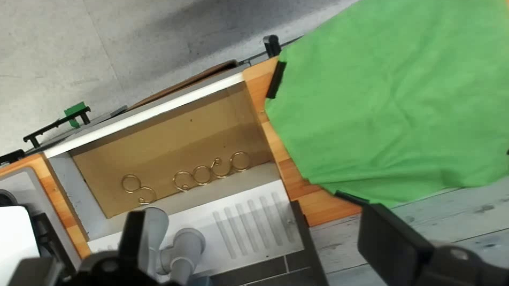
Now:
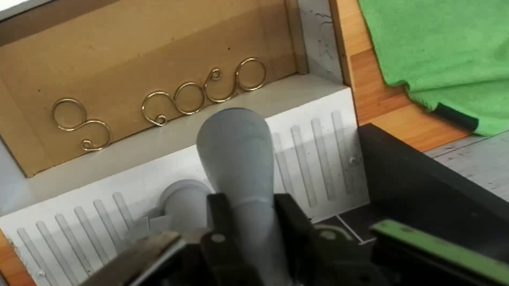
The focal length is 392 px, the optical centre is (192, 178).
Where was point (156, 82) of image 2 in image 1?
[182, 166]
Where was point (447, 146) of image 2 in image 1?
[352, 216]
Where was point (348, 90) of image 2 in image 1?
[280, 180]
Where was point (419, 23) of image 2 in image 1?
[318, 144]
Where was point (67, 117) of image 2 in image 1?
[129, 185]
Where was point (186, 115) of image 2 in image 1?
[201, 185]
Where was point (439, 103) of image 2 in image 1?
[337, 190]
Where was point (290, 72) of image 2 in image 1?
[265, 161]
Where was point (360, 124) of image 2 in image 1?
[291, 200]
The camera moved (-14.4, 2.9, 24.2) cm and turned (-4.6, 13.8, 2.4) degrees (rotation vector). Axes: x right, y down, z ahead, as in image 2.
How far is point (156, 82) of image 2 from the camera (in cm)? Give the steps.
In image 1: (182, 166)
Lens distortion: small
With the camera's turn undone = (182, 166) rotated by (4.6, -13.8, -2.4) degrees = (83, 136)
Shift in x = 83 - 156 = -73 px
Pixels from centre = 83 - 192 = -109 px
Depth = (focal length * move right - pixels from centre * move ahead) / shift = (392 * (-14.4) - (-109) * 24.2) / (-73) = (-5644.8 - (-2637.8)) / (-73) = -3007 / (-73) = 41.2 cm
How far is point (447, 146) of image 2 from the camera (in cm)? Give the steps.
In image 1: (352, 216)
Lens distortion: small
With the camera's turn undone = (352, 216) rotated by (4.6, -13.8, -2.4) degrees = (250, 178)
Shift in x = 250 - 447 = -197 px
Pixels from centre = 250 - 192 = 58 px
Depth = (focal length * move right - pixels from centre * move ahead) / shift = (392 * (-14.4) - 58 * 24.2) / (-197) = (-5644.8 - 1403.6) / (-197) = -7048.4 / (-197) = 35.8 cm
